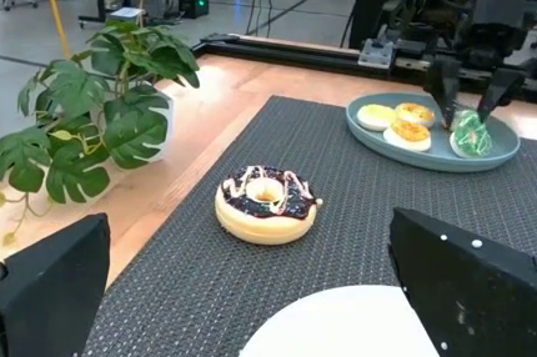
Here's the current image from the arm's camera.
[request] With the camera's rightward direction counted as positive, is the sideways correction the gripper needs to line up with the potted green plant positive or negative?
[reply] negative
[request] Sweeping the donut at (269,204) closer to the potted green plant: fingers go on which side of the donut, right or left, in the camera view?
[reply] right
